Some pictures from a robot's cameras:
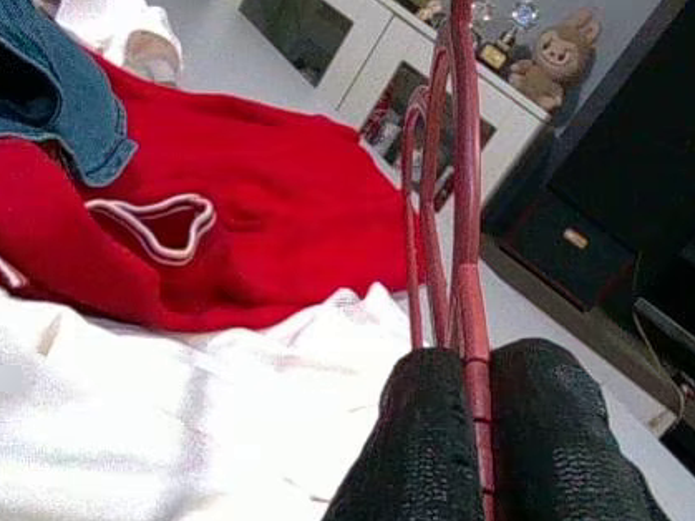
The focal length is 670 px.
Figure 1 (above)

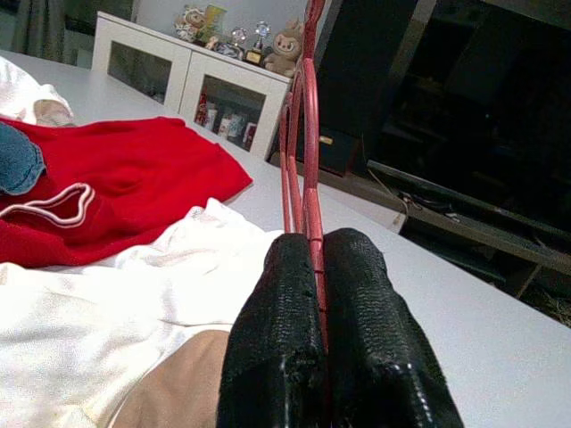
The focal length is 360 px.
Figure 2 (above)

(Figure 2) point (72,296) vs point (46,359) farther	point (72,296)
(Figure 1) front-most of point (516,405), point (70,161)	point (516,405)
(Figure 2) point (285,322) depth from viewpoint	61 mm
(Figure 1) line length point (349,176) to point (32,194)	393 mm
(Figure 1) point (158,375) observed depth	257 mm
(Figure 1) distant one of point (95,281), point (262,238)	point (262,238)
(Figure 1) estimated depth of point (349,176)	621 mm
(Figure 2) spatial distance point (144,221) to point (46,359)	198 mm
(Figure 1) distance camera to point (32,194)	247 mm
